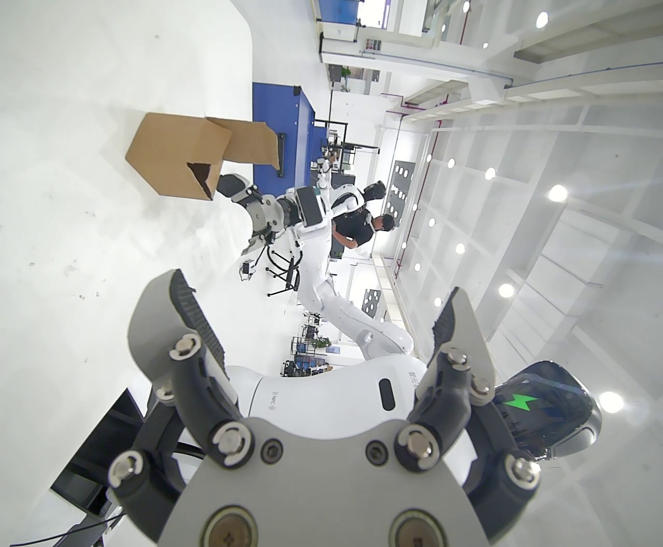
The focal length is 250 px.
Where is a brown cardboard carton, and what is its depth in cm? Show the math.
Position in the image: (180, 154)
Endpoints: (198, 198), (205, 118)
Size in pixels = sqrt((205 - 198)**2 + (198 - 118)**2) = 80 px
Physical size ~ 10.7 cm
Depth = focal length * physical size / size in pixels = 250 * 10.7 / 80 = 33.4 cm
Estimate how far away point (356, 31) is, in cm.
476.4
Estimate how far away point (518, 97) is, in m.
3.82
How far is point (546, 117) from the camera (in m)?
3.63
